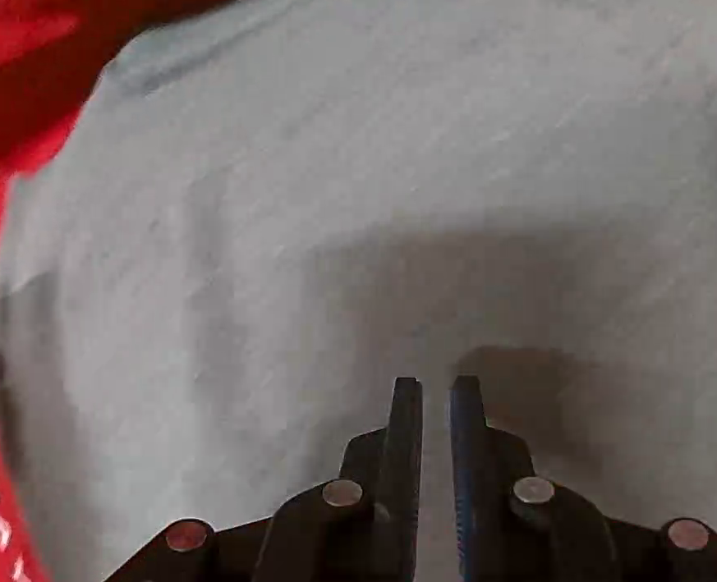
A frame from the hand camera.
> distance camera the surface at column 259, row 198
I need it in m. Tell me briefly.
Seen from the camera, the surface at column 259, row 198 lies at a depth of 0.200m.
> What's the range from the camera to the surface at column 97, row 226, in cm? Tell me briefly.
The distance between the lens and the surface at column 97, row 226 is 24.1cm.
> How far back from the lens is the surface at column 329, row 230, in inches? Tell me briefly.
The distance between the lens and the surface at column 329, row 230 is 7.3in.
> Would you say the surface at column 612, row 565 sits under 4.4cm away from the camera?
No
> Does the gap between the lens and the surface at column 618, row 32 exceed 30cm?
No
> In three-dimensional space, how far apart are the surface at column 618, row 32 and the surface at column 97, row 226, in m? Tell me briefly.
Straight-line distance, the surface at column 618, row 32 to the surface at column 97, row 226: 0.256m.
